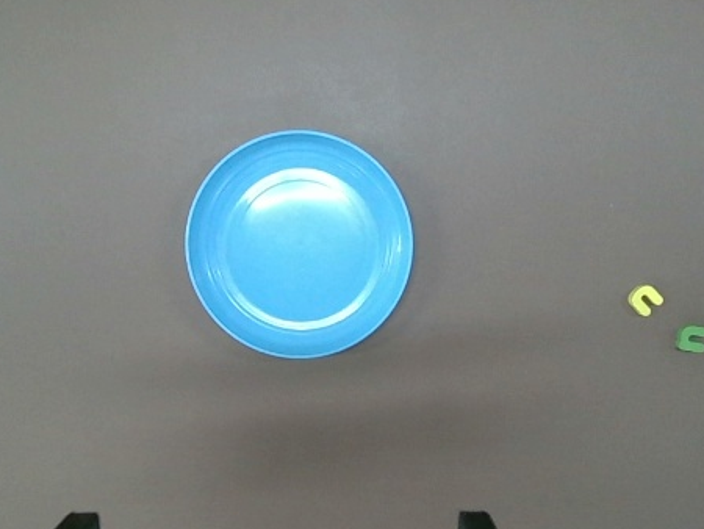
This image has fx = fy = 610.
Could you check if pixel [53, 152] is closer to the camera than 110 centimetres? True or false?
true

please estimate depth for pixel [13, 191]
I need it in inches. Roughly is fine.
~21 inches

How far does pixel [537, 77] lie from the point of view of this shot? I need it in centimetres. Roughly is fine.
~54 centimetres

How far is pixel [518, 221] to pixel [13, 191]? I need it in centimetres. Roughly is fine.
~46 centimetres

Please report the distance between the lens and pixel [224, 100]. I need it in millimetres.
~538 millimetres

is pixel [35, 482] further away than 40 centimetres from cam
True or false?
true

